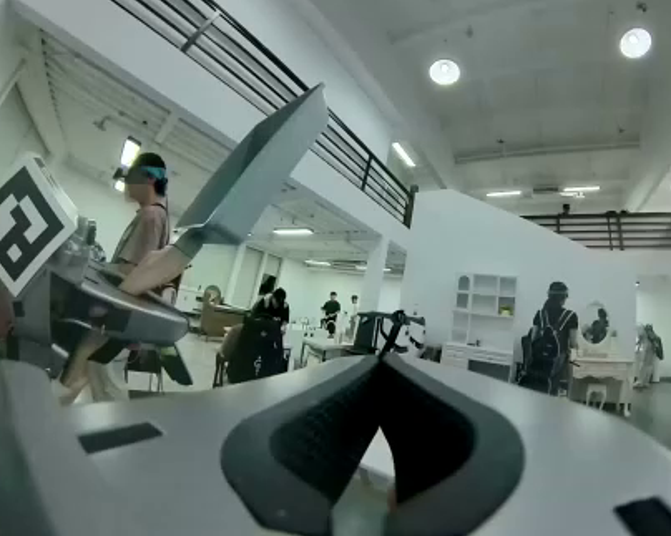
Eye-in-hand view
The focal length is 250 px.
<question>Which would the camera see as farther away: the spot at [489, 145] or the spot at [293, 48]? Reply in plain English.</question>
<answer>Of the spot at [489, 145] and the spot at [293, 48], the camera is farther from the spot at [489, 145].</answer>
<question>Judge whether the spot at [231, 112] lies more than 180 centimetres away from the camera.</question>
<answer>yep</answer>
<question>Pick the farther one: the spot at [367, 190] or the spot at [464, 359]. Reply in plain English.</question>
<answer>In terms of distance to the camera, between the spot at [367, 190] and the spot at [464, 359] the larger belongs to the spot at [367, 190].</answer>
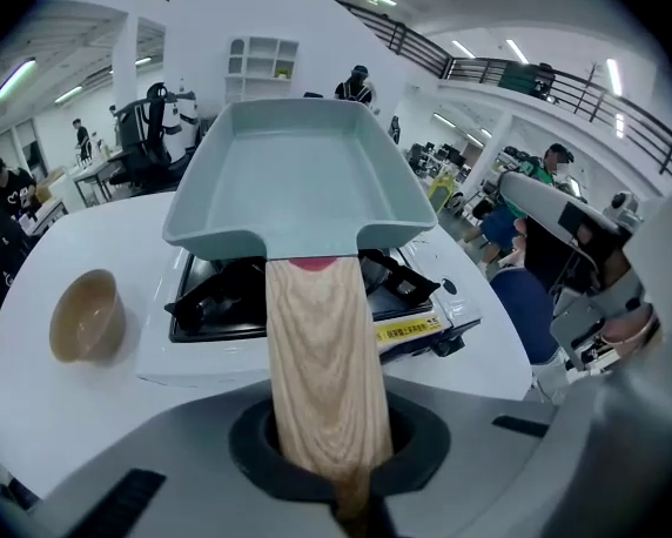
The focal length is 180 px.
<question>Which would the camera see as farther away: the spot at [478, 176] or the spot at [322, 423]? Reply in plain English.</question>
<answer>Of the spot at [478, 176] and the spot at [322, 423], the camera is farther from the spot at [478, 176].</answer>
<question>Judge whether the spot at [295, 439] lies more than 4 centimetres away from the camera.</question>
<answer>yep</answer>
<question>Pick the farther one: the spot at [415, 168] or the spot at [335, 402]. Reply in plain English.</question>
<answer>In terms of distance to the camera, between the spot at [415, 168] and the spot at [335, 402] the larger belongs to the spot at [415, 168].</answer>
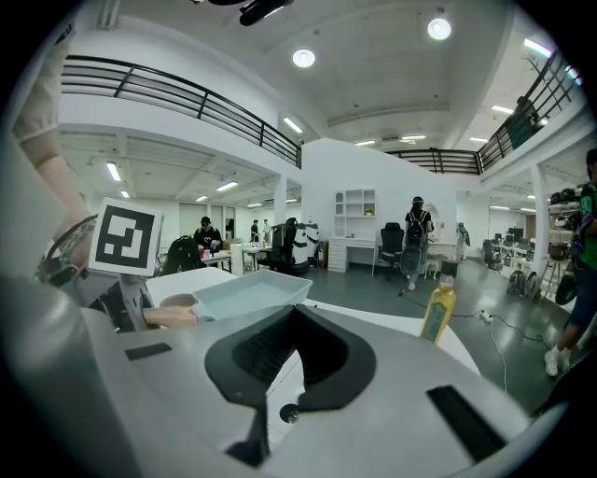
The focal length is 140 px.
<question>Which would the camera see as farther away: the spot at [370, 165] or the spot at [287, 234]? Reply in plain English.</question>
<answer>Of the spot at [370, 165] and the spot at [287, 234], the camera is farther from the spot at [370, 165].</answer>
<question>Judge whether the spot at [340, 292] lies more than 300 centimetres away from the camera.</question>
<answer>nope</answer>
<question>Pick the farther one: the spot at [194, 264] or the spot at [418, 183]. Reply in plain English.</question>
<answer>In terms of distance to the camera, between the spot at [194, 264] and the spot at [418, 183] the larger belongs to the spot at [418, 183].</answer>
